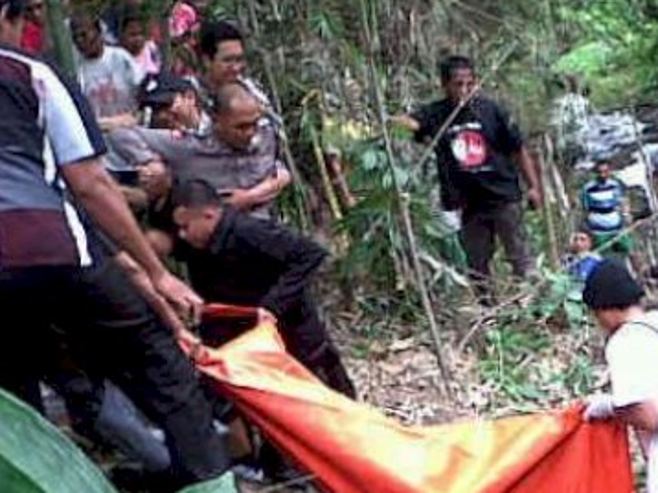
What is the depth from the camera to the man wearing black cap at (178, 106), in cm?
601.6
